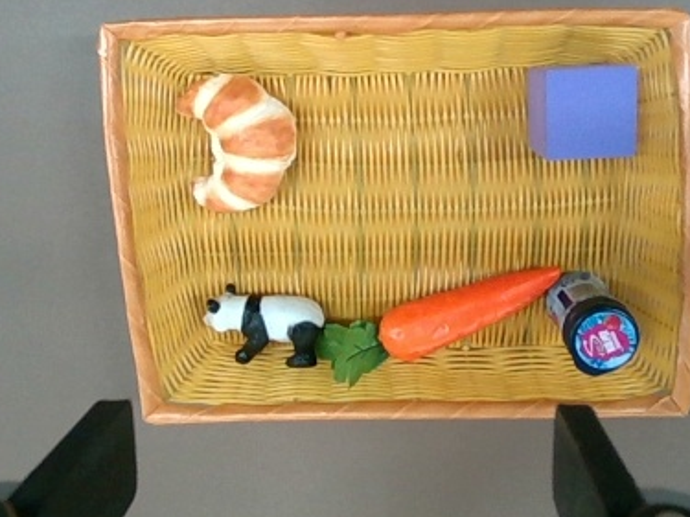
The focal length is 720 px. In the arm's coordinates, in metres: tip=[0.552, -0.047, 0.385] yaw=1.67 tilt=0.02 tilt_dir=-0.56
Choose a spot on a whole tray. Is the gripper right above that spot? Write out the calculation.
Whole tray: pixel (402, 411)
Spot straight below the gripper: (382, 205)
Gap right in the image ≈ 0.012 m
Gap up in the image ≈ -0.141 m
Image right, in the arm's axes = (cos(yaw), sin(yaw)) = (cos(1.67), sin(1.67)) = (-0.099, 0.995)
Image up, in the arm's axes = (-sin(yaw), cos(yaw)) = (-0.995, -0.099)
Move = gap right × image right + gap up × image up = 0.012 × (-0.099, 0.995) + (-0.141) × (-0.995, -0.099) = (0.139, 0.026) m
Goal = tip + move = (0.552, -0.047) + (0.139, 0.026) = (0.691, -0.021) m
Length of the move = √(0.139² + 0.026²) = 0.141 m
Lined up (within 0.02 m)? 0.141 ≥ 0.02, so no
